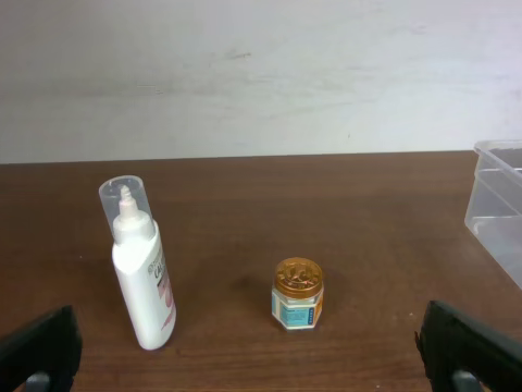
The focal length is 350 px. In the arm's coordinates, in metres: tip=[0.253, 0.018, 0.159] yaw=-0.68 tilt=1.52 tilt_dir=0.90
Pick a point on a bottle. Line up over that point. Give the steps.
Bottle: pixel (137, 249)
Going straight down, the gripper lands: below the picture
Error right in the picture ≈ -0.081 m
Error up in the picture ≈ 0.125 m
Picture right, in the arm's axes = (cos(yaw), sin(yaw)) = (cos(-0.68), sin(-0.68)) = (0.778, -0.629)
Picture up, in the arm's axes = (-sin(yaw), cos(yaw)) = (0.629, 0.778)
Move = error right × picture right + error up × picture up = -0.081 × (0.778, -0.629) + 0.125 × (0.629, 0.778) = (0.016, 0.148) m
Goal = tip + move = (0.253, 0.018) + (0.016, 0.148) = (0.269, 0.166) m
Length of the move = √(0.016² + 0.148²) = 0.149 m
Lined up to begin with (within 0.02 m)? 0.149 ≥ 0.02, so no
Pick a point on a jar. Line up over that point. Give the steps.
Jar: pixel (297, 289)
Going straight down, the gripper lands: below the picture
Error right in the picture ≈ 0.030 m
Error up in the picture ≈ 0.141 m
Picture right, in the arm's axes = (cos(yaw), sin(yaw)) = (cos(-0.68), sin(-0.68)) = (0.778, -0.629)
Picture up, in the arm's axes = (-sin(yaw), cos(yaw)) = (0.629, 0.778)
Move = error right × picture right + error up × picture up = 0.030 × (0.778, -0.629) + 0.141 × (0.629, 0.778) = (0.112, 0.091) m
Goal = tip + move = (0.253, 0.018) + (0.112, 0.091) = (0.365, 0.109) m
Length of the move = √(0.112² + 0.091²) = 0.144 m
Lined up to begin with (within 0.02 m)? 0.144 ≥ 0.02, so no
